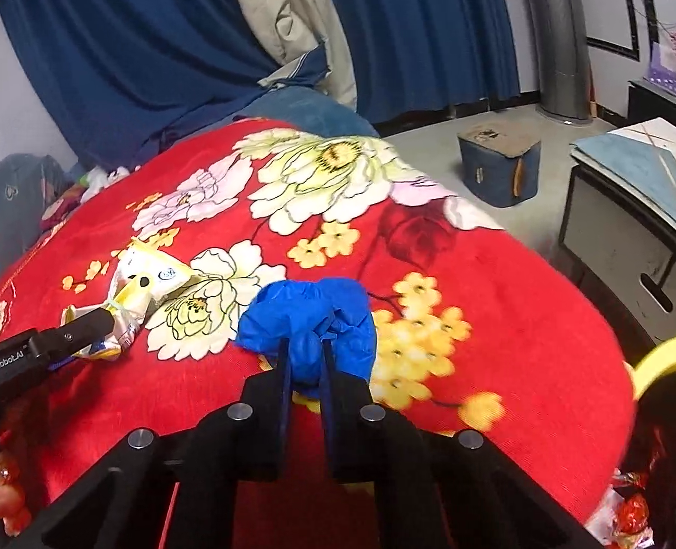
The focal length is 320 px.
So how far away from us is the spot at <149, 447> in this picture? Its depth is about 5.8 cm.
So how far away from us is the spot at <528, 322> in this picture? Its depth is about 13.0 cm.
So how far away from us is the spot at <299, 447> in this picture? Its depth is about 11.6 cm.
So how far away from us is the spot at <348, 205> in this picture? Its depth is about 22.0 cm.
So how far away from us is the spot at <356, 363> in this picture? Its depth is about 12.7 cm.
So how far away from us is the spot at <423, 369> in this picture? Its depth is about 13.3 cm.
